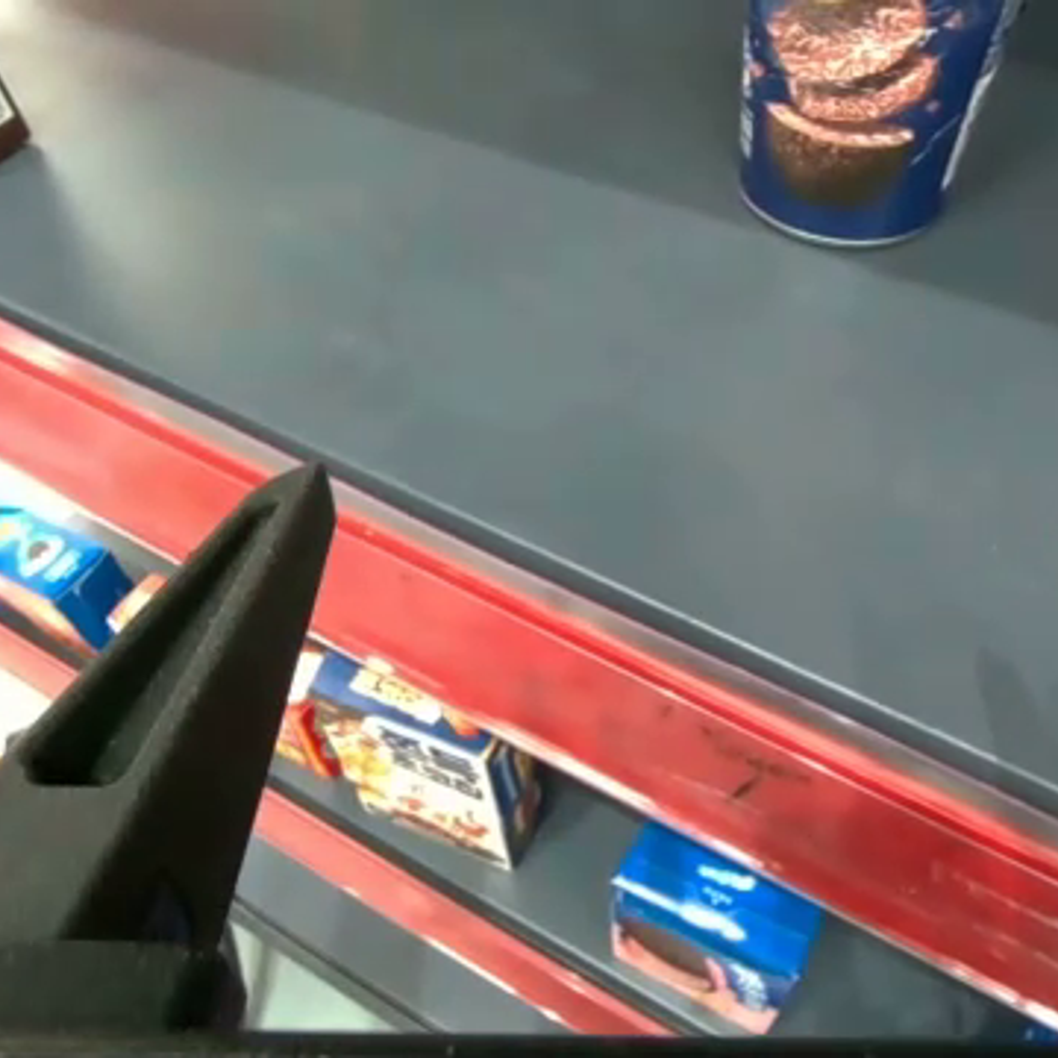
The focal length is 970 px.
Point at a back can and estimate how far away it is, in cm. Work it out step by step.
Position in the image: (868, 72)
Edge pixels: (742, 123), (971, 123)
Span in the image = 971 - 742 = 229 px
Physical span ≈ 6.2 cm
Distance from the camera = focal length · physical span / span in the image = 970 · 6.2 / 229 = 26.3 cm
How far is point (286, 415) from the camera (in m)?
0.237
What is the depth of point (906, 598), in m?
0.207
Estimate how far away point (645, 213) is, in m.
0.285
